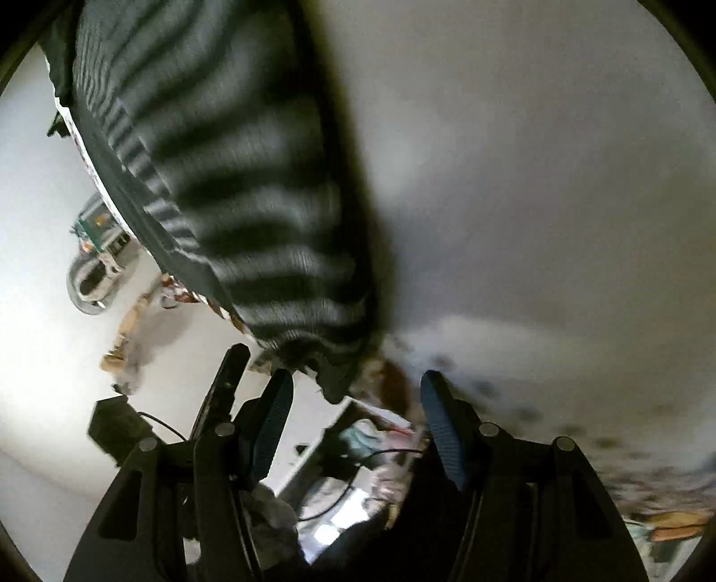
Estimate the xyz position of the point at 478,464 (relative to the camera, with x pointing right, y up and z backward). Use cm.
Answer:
(3.5, -4.6, -6.3)

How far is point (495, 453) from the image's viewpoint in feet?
0.203

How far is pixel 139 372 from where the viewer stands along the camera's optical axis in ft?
5.480

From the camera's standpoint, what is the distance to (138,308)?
169.3cm

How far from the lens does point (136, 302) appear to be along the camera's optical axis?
1.704 meters

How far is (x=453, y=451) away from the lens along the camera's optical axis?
74 millimetres

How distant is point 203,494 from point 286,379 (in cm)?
6.8

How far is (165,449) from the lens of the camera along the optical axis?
0.201 feet

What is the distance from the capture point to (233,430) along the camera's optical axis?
0.073m

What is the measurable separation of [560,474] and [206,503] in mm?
89

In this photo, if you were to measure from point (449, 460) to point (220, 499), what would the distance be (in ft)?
0.226

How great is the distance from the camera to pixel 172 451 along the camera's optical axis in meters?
0.062

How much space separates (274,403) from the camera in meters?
0.095

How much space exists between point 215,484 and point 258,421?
0.033m

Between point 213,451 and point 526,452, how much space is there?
92 millimetres

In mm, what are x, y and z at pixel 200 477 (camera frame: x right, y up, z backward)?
(-39, -43, -50)

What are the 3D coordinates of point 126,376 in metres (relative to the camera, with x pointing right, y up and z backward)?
(-1.879, -0.594, -1.607)
